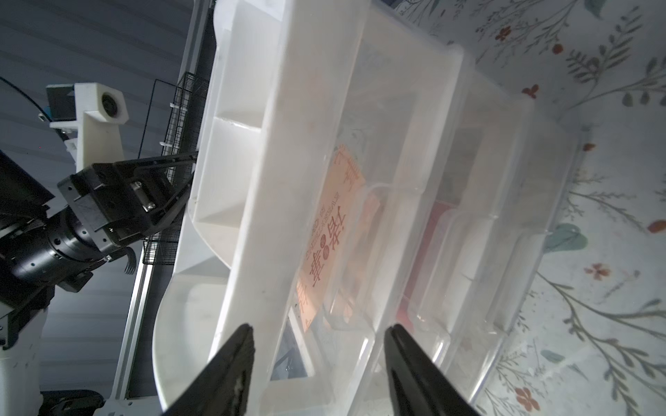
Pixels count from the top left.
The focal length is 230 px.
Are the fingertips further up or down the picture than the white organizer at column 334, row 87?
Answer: In the picture, the fingertips appear further down.
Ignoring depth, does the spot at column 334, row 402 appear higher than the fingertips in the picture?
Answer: No.
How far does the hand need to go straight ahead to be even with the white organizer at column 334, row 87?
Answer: 4 centimetres or so.
